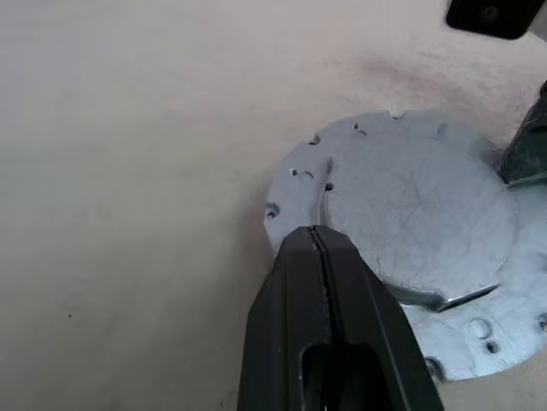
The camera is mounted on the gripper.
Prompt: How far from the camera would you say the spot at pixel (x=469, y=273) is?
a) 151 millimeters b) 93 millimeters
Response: b

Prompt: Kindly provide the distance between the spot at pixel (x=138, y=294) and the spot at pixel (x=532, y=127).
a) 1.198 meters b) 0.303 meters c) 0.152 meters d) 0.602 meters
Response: c

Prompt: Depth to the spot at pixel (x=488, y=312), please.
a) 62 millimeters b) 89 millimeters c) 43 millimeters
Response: b

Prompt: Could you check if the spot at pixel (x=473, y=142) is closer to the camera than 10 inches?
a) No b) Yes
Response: b

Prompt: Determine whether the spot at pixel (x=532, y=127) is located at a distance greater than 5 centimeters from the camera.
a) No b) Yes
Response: b

